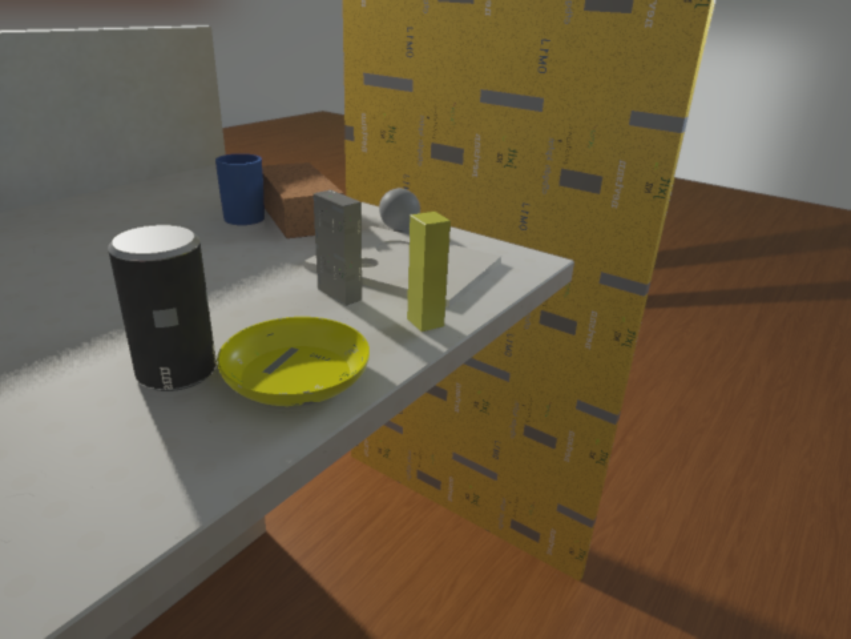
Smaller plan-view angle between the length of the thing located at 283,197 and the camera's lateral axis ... 65°
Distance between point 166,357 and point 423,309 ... 23.5 centimetres
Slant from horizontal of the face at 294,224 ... 90°
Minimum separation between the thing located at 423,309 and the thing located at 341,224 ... 6.4 centimetres
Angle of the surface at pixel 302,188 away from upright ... 90°
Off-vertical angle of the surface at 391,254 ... 86°
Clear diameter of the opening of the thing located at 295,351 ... 12.2 centimetres
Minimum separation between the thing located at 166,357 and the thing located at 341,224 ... 15.4 centimetres
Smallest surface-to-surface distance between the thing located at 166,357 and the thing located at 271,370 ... 0.7 centimetres
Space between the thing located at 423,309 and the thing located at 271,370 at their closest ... 7.3 centimetres
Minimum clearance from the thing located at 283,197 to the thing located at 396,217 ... 4.8 centimetres
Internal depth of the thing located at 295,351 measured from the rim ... 2.2 centimetres
